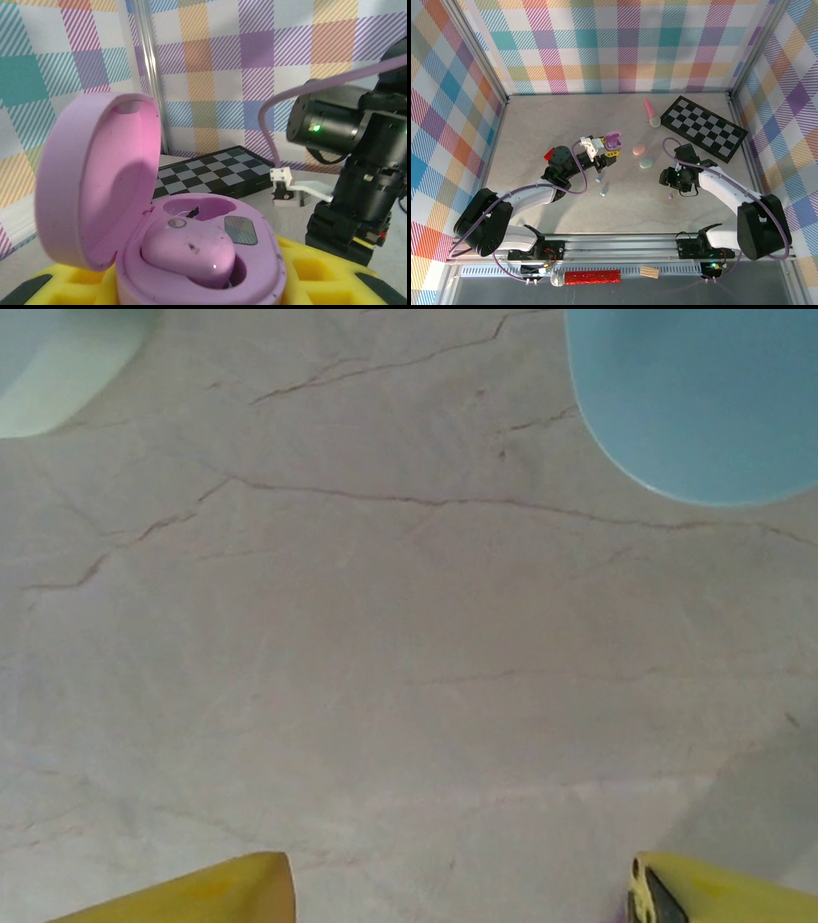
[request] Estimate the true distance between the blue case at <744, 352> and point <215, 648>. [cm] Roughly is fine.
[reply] 12
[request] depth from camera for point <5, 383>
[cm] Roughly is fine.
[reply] 12
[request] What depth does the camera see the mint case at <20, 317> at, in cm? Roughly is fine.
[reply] 11
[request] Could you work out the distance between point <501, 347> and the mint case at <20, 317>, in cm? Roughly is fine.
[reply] 8
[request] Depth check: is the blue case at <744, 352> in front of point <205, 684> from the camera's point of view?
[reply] Yes.
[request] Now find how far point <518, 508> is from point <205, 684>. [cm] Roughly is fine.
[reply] 8
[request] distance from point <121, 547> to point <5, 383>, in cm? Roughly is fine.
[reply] 4
